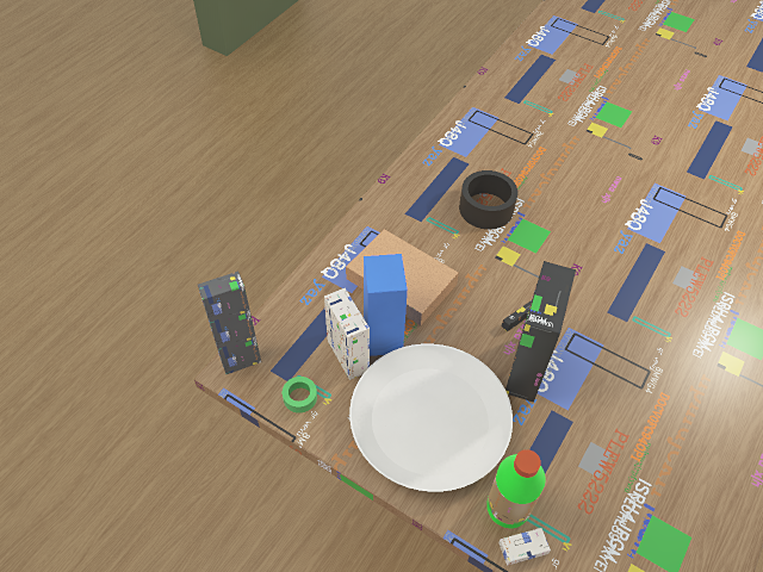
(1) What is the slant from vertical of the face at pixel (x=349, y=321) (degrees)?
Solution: 90
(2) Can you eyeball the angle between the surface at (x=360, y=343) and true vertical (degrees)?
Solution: 0
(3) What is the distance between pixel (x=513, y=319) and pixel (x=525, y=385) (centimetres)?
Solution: 12.9
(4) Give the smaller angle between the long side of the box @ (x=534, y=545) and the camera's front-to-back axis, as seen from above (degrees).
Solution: 74
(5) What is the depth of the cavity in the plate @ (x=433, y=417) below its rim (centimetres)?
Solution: 2.1
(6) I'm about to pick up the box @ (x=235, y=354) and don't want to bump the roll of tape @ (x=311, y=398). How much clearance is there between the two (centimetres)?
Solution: 6.2
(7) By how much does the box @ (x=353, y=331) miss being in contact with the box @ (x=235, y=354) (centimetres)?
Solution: 10.6
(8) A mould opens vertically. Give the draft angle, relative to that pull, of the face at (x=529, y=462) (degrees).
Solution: 90
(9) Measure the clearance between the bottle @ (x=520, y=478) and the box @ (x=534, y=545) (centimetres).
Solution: 1.2
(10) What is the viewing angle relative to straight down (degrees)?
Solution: 37
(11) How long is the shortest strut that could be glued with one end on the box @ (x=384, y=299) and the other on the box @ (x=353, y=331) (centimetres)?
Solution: 1.0
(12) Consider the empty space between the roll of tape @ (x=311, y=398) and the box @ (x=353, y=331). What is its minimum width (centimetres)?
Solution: 5.3
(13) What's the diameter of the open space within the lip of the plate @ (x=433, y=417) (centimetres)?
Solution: 22.6
